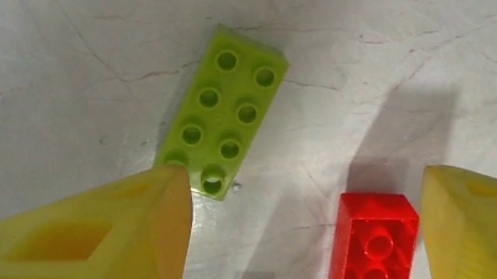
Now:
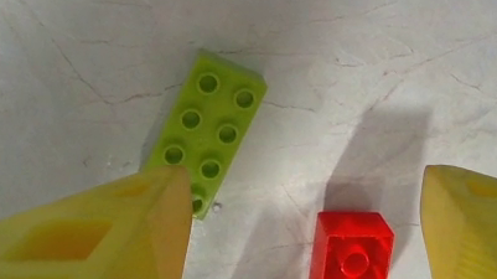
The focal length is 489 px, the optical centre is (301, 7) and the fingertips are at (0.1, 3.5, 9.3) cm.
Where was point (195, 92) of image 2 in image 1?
[213, 70]
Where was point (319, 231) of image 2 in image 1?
[341, 212]
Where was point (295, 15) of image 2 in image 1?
out of view
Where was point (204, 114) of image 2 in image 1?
[223, 93]
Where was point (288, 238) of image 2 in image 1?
[309, 219]
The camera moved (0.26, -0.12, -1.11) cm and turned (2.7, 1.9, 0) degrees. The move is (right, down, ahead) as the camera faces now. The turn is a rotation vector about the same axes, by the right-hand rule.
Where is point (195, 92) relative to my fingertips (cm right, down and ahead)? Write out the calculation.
Match in image 1: (213, 70)
Lens distortion: small
Without the rotation = (213, 70) rotated by (-2.7, -1.9, 0) degrees = (195, 94)
Disparity in y = 94 − 92 = 2 px, too small to triangulate
Estimated depth ≈ 19.6 cm
Right of the camera = (x − centre x) × depth ÷ focal length = (195 − 301) × 19.6 ÷ 489 = -4.2 cm
Down from the camera = (y − centre y) × depth ÷ focal length = (92 − 7) × 19.6 ÷ 489 = 3.4 cm
From the fingertips = (right, down, depth) − fingertips = (-4.2, 3.4, 19.6) − (0.1, 3.5, 9.3) = (-4.3, -0.1, 10.3) cm
Would closing now pinch that exact spot? no
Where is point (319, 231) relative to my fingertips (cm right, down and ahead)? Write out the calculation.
Match in image 1: (341, 212)
Lens distortion: small
Without the rotation = (341, 212) rotated by (-2.7, -1.9, 0) degrees = (325, 239)
Disparity in y = 239 − 231 = 8 px, too small to triangulate
Estimated depth ≈ 22.1 cm
Right of the camera = (x − centre x) × depth ÷ focal length = (319 − 301) × 22.1 ÷ 489 = 0.8 cm
Down from the camera = (y − centre y) × depth ÷ focal length = (231 − 7) × 22.1 ÷ 489 = 10.1 cm
From the fingertips = (right, down, depth) − fingertips = (0.8, 10.1, 22.1) − (0.1, 3.5, 9.3) = (0.7, 6.6, 12.8) cm
Would closing now pinch that exact spot? no
